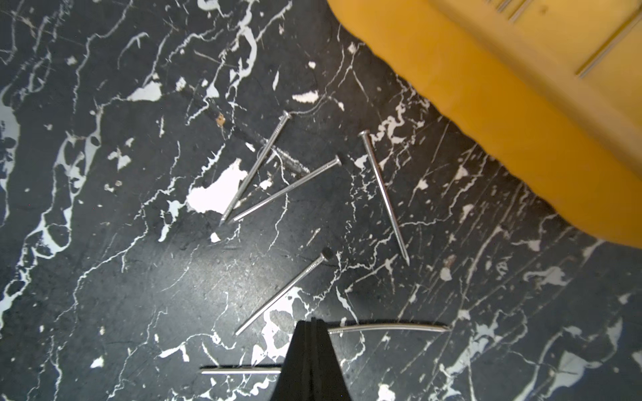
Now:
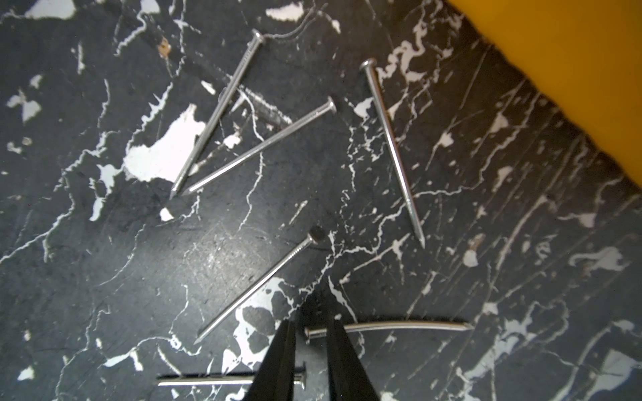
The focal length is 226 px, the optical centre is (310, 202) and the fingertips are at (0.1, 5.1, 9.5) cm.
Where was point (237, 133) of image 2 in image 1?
[270, 179]
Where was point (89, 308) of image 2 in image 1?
[151, 309]
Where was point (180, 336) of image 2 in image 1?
[220, 333]
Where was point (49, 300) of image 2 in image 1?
[122, 302]
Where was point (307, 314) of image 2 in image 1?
[320, 317]
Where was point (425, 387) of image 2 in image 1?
[415, 380]
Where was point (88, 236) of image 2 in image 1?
[156, 253]
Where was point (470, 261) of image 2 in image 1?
[446, 276]
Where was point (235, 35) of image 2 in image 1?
[270, 112]
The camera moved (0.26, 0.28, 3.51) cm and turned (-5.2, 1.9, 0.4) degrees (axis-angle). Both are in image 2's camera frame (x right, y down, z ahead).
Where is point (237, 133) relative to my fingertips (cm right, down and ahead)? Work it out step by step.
Match in image 1: (270, 179)
Lens distortion: small, but non-square pixels can throw off triangulation
Depth by eye ≈ 9.9 cm
Right of the camera ≈ -3.2 cm
Down from the camera ≈ -2.8 cm
From the fingertips = (right, down, depth) - fingertips = (-3.2, -2.8, 9.9) - (0.1, 5.1, 9.5) = (-3.3, -7.9, 0.4) cm
Would closing now pinch that exact spot? no
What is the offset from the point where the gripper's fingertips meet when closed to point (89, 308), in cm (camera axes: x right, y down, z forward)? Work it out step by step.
Match in image 1: (151, 309)
Lens distortion: small
Corrected for the turn = (151, 309) rotated by (5.2, -1.9, -0.4) degrees = (147, 288)
Disparity in x = 147 - 89 = 58 px
Pixels from centre = 147 - 310 = -163 px
Depth = (focal length × move right - pixels from centre × move ahead) / disparity = (226 × 0.26 - (-163) × 3.51) / 58 = (58.76 - (-572.13)) / 58 = 630.89 / 58 = 10.9 cm
Right of the camera ≈ -10.7 cm
Down from the camera ≈ 4.8 cm
From the fingertips = (right, down, depth) - fingertips = (-10.7, 4.8, 10.9) - (0.1, 5.1, 9.5) = (-10.8, -0.3, 1.4) cm
Would closing now pinch that exact spot? no
